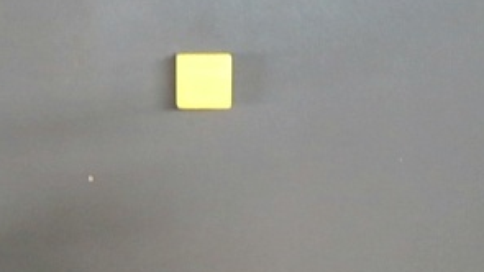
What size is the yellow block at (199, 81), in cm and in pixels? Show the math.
Real size ≈ 5.0 cm
Edges: (176, 81), (232, 81)
Size in pixels = 232 − 176 = 56 px
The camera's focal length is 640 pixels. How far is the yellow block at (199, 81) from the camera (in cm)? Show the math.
Distance = focal length × real size ÷ size in pixels = 640 × 5.0 ÷ 56 = 57.1 cm
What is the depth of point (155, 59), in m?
0.618
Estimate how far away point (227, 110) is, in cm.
62.7
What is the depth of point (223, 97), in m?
0.577
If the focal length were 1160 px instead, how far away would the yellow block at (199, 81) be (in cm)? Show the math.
Distance = focal length × real size ÷ size in pixels = 1160 × 5.0 ÷ 56 = 103.6 cm
